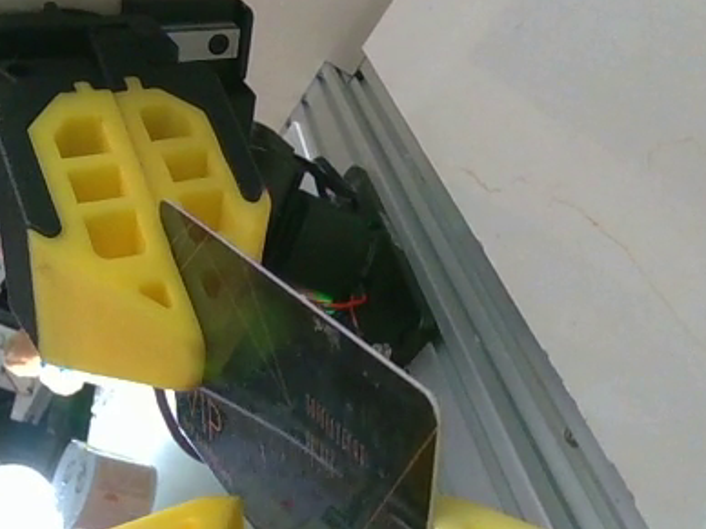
Question: The dark card at 317,466 is how far from the table at 615,75?
A) 31 centimetres
B) 128 centimetres
C) 63 centimetres
Answer: A

Question: What is the direct line distance between the point at 40,300 and the point at 599,520?
A) 14 centimetres
B) 22 centimetres
C) 9 centimetres
Answer: B

Question: Compute the depth of the point at 64,324 in camera coordinates.
A) 6 centimetres
B) 9 centimetres
C) 13 centimetres
Answer: C

Question: Work out how far the point at 395,168 is from the camera's viewpoint.
A) 31 centimetres
B) 51 centimetres
Answer: B

Question: Is the table at 615,75 further away from the camera than the dark card at 317,466?
A) Yes
B) No
Answer: A

